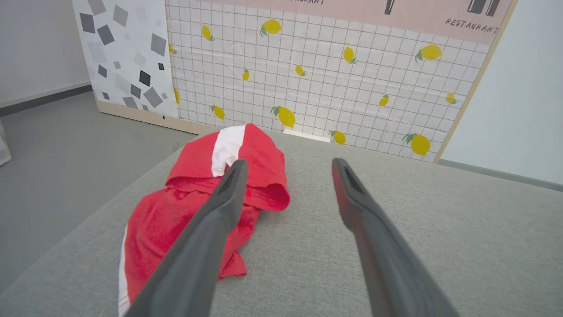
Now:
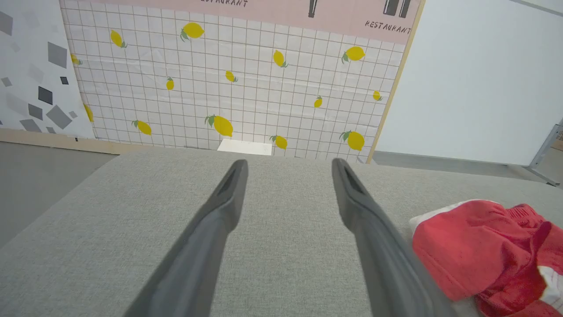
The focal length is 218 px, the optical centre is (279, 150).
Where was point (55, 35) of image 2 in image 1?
[158, 28]
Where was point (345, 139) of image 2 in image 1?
[408, 141]
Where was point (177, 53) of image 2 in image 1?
[255, 47]
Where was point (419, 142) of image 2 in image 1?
[495, 155]
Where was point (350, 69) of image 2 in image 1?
[423, 69]
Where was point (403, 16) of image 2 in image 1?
[490, 14]
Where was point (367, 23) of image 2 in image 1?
[448, 21]
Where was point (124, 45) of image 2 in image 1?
[212, 38]
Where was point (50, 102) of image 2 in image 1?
[148, 84]
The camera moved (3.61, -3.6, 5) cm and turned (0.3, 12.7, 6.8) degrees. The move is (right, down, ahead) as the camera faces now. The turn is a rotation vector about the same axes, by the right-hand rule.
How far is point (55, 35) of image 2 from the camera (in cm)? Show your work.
Match in image 1: (158, 28)
Lens distortion: too large to triangulate
Depth ≈ 76.7 cm
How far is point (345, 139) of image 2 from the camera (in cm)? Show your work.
Match in image 1: (408, 141)
Lens distortion: small
With the camera's turn undone = (408, 141) rotated by (-0.3, -12.7, -6.8) degrees = (348, 132)
Shift in y = 132 − 139 = -7 px, too small to triangulate
Depth ≈ 98.8 cm
